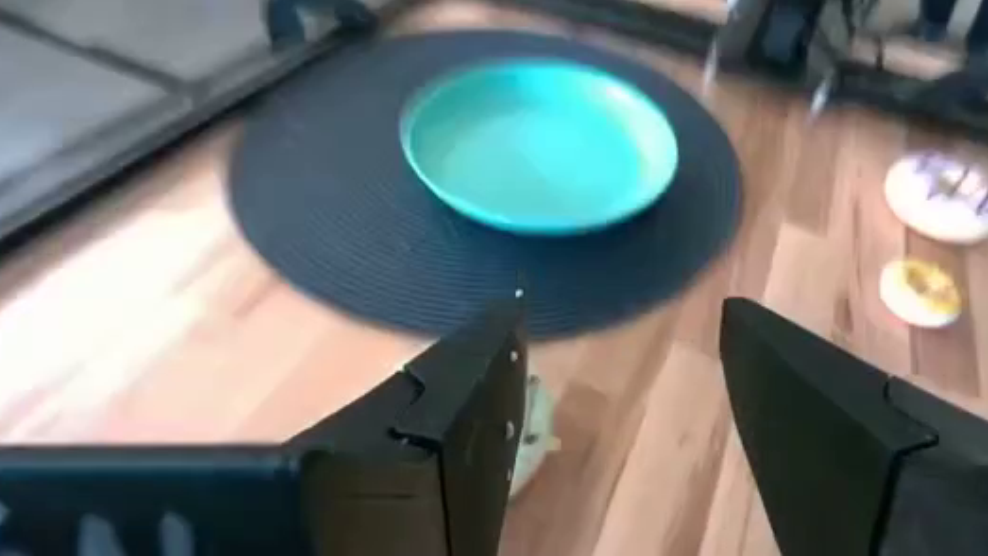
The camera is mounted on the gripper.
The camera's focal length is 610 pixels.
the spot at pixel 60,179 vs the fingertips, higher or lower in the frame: higher
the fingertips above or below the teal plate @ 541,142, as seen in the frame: below
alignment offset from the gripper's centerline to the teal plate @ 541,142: left: 4.3 cm, then down: 5.3 cm
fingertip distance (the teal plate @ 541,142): 38.9 cm
